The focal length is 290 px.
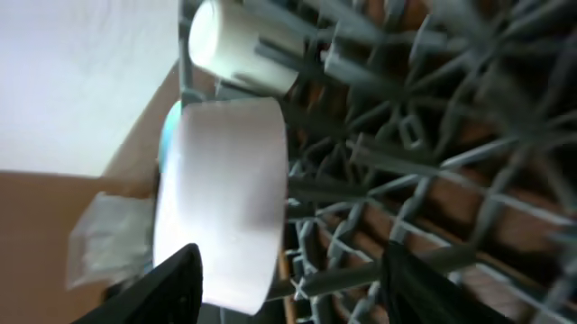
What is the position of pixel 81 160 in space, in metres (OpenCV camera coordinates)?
(-0.679, 0.000, 0.964)

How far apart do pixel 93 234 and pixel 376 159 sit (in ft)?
2.54

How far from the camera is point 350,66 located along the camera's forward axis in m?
0.15

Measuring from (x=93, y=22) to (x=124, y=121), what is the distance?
33.4cm

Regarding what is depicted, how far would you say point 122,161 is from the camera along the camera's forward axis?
0.85m

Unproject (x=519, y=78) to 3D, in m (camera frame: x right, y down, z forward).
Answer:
(0.126, -0.044, 0.156)

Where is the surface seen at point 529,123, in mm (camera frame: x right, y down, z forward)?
(125, -19, 148)

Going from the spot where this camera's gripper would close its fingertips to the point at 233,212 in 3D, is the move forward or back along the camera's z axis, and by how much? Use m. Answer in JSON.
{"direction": "forward", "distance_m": 0.023}

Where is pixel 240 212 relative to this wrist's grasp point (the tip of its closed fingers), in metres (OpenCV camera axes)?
(-0.018, -0.014, 0.023)

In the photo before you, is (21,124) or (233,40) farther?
(21,124)

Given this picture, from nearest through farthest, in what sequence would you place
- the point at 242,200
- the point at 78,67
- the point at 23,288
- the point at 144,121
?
the point at 242,200 → the point at 78,67 → the point at 144,121 → the point at 23,288

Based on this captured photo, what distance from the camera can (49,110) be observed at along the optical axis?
697 mm

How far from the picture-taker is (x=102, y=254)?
1.802 ft

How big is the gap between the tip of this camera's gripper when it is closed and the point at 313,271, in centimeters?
16.2

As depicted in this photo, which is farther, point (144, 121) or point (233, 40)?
point (144, 121)

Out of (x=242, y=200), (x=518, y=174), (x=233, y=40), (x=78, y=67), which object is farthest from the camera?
(x=78, y=67)

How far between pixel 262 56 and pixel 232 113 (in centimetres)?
13.2

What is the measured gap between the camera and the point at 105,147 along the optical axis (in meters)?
0.90

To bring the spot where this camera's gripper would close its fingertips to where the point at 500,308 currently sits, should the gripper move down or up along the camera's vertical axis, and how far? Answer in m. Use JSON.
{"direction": "down", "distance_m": 0.044}

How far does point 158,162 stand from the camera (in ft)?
2.00

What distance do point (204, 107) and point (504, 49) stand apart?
16.6 centimetres

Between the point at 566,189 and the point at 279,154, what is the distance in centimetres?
13.5

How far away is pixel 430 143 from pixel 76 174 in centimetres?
121.7

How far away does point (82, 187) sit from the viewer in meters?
1.06

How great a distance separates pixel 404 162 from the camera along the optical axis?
0.509 feet

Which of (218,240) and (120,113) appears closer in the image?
(218,240)

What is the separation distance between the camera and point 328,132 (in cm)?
23.4
